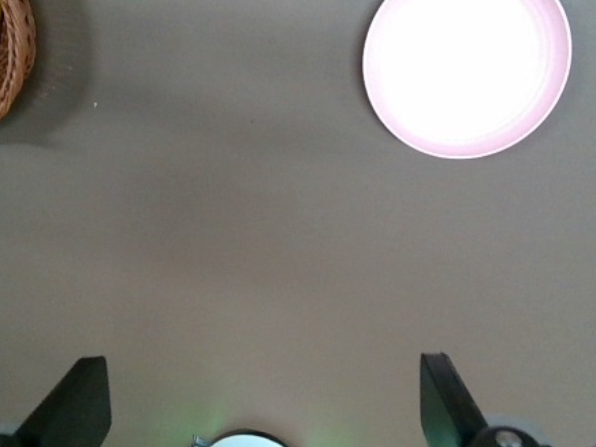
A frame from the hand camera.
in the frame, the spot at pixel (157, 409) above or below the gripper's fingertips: below
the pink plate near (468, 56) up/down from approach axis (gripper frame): 13.1 centimeters up
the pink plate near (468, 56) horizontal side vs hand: right
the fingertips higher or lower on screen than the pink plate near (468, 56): lower
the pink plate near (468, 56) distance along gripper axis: 37.1 centimeters
